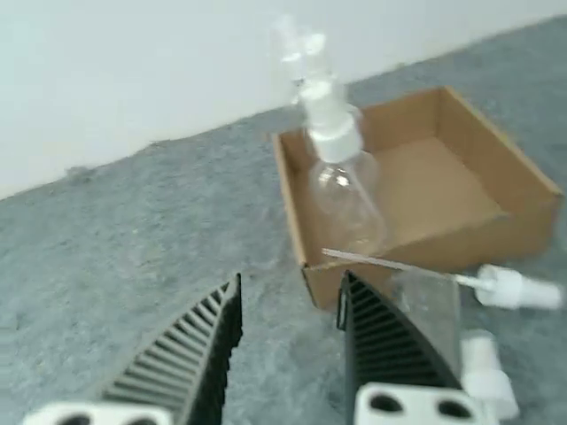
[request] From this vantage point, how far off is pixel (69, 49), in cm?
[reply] 40.9 centimetres
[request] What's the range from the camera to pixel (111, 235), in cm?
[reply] 39.2 centimetres
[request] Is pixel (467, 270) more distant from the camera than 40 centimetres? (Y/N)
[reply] N
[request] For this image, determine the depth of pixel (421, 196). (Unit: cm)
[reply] 32.5 centimetres
